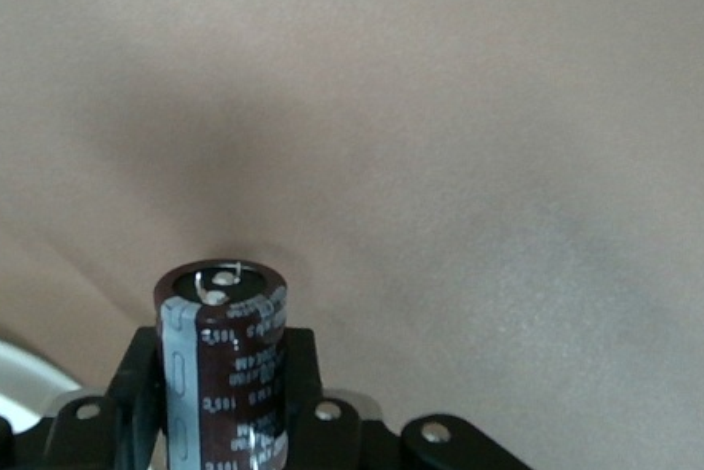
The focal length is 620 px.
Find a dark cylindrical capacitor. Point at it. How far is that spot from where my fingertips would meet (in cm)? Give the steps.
Where the fingertips would meet: pixel (222, 385), depth ≈ 16.4 cm
Dark cylindrical capacitor: pixel (219, 305), depth ≈ 12.9 cm
Forward = object depth - fingertip depth = 12.9 - 16.4 = -3.5 cm
Right of the fingertips ≈ 0.1 cm
Down from the fingertips ≈ -3.0 cm
Total distance = sqrt(forward^2 + right^2 + down^2) = sqrt((-3.5)^2 + 0.1^2 + (-3.0)^2) = 4.6 cm
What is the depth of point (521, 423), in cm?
19.1
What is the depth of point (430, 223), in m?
0.179
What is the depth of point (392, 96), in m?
0.172
